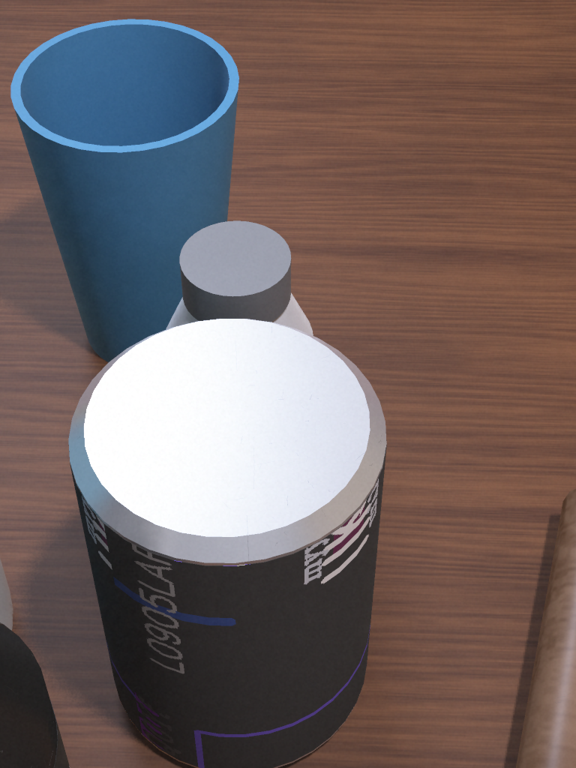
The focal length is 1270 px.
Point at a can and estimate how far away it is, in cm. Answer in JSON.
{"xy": [232, 535], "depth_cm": 27.3}
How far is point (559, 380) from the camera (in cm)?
45.1
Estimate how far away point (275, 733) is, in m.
0.334
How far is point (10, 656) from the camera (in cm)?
25.7
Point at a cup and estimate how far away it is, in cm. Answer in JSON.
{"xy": [134, 188], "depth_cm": 38.0}
